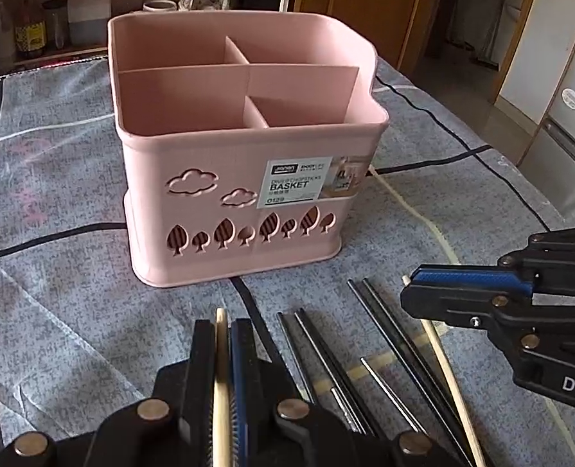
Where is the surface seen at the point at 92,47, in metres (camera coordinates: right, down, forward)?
(-0.675, -0.679, 1.183)

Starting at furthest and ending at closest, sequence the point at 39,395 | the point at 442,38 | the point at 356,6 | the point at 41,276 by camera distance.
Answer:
the point at 442,38 > the point at 356,6 > the point at 41,276 > the point at 39,395

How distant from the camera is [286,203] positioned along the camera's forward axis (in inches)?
8.95

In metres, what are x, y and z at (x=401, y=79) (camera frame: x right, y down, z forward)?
(0.178, -0.227, 0.547)

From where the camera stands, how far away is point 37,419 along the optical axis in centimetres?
15.6

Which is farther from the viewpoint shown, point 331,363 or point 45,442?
point 331,363

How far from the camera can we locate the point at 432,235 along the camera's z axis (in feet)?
1.026

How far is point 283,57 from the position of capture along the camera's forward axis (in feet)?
0.824

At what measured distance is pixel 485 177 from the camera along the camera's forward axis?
0.401m

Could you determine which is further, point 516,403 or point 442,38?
point 442,38

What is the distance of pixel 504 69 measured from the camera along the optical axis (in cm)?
245.0

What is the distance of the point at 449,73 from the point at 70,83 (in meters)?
3.115

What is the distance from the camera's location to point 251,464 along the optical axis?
6.8cm

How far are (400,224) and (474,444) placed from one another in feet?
0.588

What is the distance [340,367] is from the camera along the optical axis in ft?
0.726

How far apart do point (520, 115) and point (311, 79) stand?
292.1 centimetres

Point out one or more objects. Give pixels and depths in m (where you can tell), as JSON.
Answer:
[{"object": "wooden chopstick", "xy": [223, 462]}, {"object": "pink utensil basket", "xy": [239, 173], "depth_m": 0.196}]

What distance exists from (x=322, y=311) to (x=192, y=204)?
10.6cm
